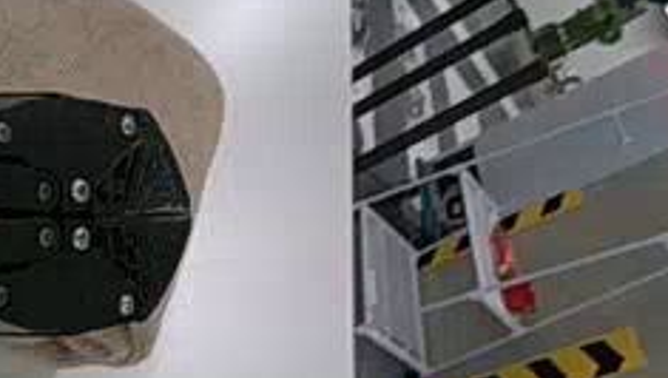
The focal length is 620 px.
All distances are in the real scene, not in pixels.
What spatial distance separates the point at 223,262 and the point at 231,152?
91 mm

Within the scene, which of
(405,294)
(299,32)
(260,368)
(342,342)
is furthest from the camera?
(405,294)

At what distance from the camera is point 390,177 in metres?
2.741

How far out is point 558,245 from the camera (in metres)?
2.161

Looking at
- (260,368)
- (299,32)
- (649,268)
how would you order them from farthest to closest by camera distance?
(649,268) > (299,32) > (260,368)

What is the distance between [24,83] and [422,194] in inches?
98.14

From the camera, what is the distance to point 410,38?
2108 mm

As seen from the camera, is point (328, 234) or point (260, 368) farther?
point (328, 234)

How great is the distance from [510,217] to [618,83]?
0.733 m

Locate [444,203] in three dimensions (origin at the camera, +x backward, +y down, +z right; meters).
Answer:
(-2.665, 0.062, 0.487)

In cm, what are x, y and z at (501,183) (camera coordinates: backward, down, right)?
(-248.0, -2.3, 68.9)

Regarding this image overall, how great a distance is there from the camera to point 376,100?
2.470 metres

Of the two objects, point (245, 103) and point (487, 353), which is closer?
point (245, 103)

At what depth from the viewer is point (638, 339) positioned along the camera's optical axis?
5.939ft

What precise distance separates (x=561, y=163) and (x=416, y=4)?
9.722 feet

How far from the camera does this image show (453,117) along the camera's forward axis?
7.148ft

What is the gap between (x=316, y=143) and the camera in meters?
0.547

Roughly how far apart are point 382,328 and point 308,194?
5.281 ft

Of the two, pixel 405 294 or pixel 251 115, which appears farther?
pixel 405 294

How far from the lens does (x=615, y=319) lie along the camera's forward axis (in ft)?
6.122

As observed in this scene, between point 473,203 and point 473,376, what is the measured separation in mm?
601

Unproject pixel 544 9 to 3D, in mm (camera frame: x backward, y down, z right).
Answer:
(-9789, -2905, 3411)

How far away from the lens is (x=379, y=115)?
3.062 m
